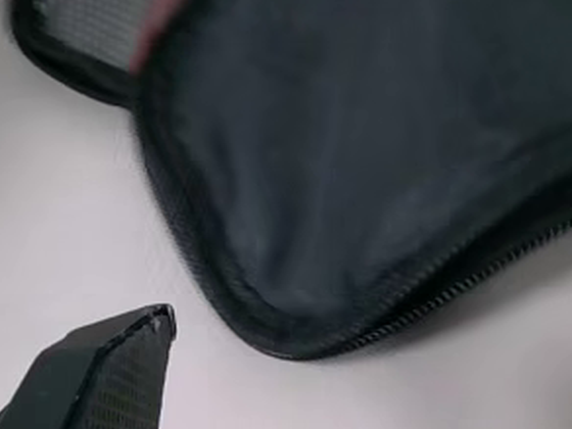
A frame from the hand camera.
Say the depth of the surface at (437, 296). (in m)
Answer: 0.152
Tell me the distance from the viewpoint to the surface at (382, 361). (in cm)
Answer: 16.1
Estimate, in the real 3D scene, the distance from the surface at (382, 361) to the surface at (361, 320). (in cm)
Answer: 1.2
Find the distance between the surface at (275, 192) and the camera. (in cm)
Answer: 18.7
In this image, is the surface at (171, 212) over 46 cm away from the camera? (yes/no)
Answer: no
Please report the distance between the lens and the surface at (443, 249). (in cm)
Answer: 15.0
